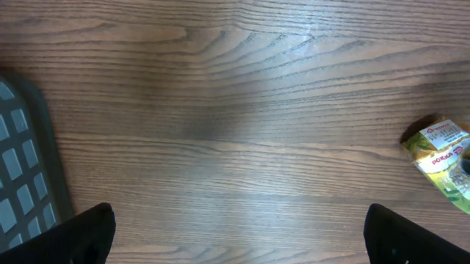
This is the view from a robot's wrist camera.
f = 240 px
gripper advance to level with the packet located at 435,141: 15 centimeters
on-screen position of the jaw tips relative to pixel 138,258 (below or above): above
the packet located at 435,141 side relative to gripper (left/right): right
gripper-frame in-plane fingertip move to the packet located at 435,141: 21 centimeters right and 4 centimeters down
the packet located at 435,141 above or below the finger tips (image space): above
